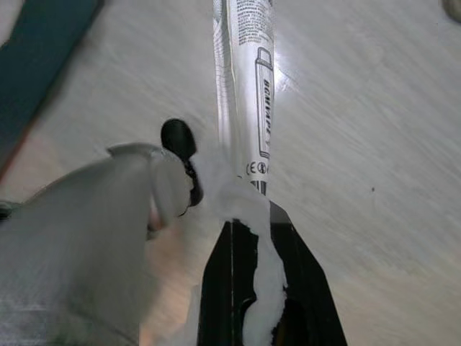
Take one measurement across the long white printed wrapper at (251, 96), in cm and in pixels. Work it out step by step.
Actual size ≈ 2.5 cm
Opposite edges: (217, 97), (273, 96)
Size in the image = √((273 - 217)² + (97 - 96)²) = 56 px
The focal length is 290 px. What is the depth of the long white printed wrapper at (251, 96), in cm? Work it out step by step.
Depth = focal length × actual size / size in the image = 290 × 2.5 / 56 = 12.9 cm
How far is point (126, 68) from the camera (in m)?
0.648
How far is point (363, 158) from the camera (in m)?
0.702
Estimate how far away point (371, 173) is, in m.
0.708
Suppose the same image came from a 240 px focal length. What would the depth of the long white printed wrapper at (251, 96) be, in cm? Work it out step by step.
Depth = focal length × actual size / size in the image = 240 × 2.5 / 56 = 10.7 cm
